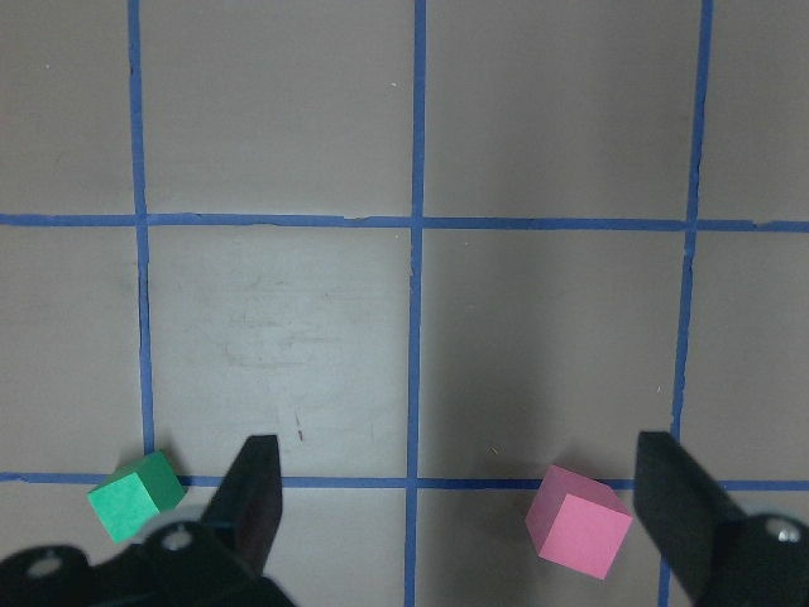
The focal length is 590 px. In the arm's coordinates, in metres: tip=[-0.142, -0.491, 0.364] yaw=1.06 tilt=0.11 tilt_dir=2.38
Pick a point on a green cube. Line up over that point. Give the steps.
Green cube: at (144, 487)
Spot straight below the gripper: (426, 304)
Error right in the image ≈ -0.233 m
Error up in the image ≈ -0.142 m
Image right, in the arm's axes = (cos(yaw), sin(yaw)) = (cos(1.06), sin(1.06)) = (0.489, 0.872)
Image up, in the arm's axes = (-sin(yaw), cos(yaw)) = (-0.872, 0.489)
Move = error right × image right + error up × image up = -0.233 × (0.489, 0.872) + (-0.142) × (-0.872, 0.489) = (0.010, -0.273) m
Goal = tip + move = (-0.142, -0.491) + (0.010, -0.273) = (-0.132, -0.764) m
Distance to move = √(0.010² + (-0.273)²) = 0.273 m
Lined up before the move (within 0.02 m)? 0.273 ≥ 0.02, so no
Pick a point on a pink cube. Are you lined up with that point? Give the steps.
Pink cube: at (577, 519)
Spot straight below the gripper: (426, 304)
Error right in the image ≈ 0.119 m
Error up in the image ≈ -0.171 m
Image right, in the arm's axes = (cos(yaw), sin(yaw)) = (cos(1.06), sin(1.06)) = (0.489, 0.872)
Image up, in the arm's axes = (-sin(yaw), cos(yaw)) = (-0.872, 0.489)
Move = error right × image right + error up × image up = 0.119 × (0.489, 0.872) + (-0.171) × (-0.872, 0.489) = (0.207, 0.020) m
Goal = tip + move = (-0.142, -0.491) + (0.207, 0.020) = (0.065, -0.471) m
Distance to move = √(0.207² + 0.020²) = 0.208 m
Lined up (within 0.02 m)? 0.208 ≥ 0.02, so no
